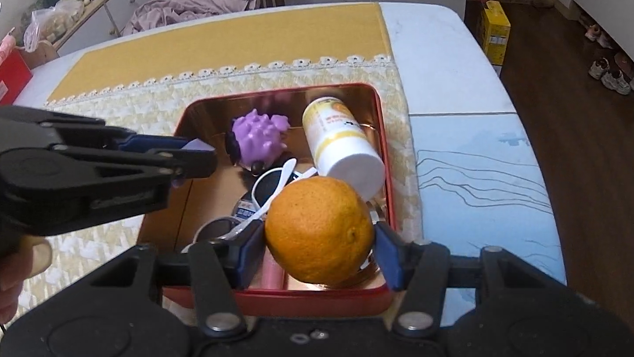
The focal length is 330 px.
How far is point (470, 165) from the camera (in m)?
0.289
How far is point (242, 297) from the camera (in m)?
0.182
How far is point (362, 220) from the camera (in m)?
0.130
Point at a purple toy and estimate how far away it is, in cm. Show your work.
Pixel: (253, 139)
Edges: (225, 134), (286, 148)
Size in the image = √((286 - 225)² + (148 - 134)²) = 63 px
Physical size ≈ 5.6 cm
Distance = focal length · physical size / size in the image = 330 · 5.6 / 63 = 29.3 cm
